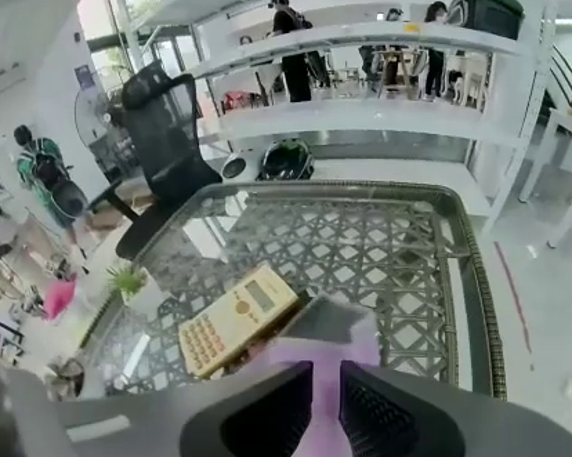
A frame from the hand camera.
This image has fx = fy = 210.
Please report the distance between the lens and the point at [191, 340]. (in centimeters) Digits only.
22.8
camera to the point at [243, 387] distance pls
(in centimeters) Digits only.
6.4
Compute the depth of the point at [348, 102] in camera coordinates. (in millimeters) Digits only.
1251
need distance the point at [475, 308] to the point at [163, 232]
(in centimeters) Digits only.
60.4
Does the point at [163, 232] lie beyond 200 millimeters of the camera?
Yes.
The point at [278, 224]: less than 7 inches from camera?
No.
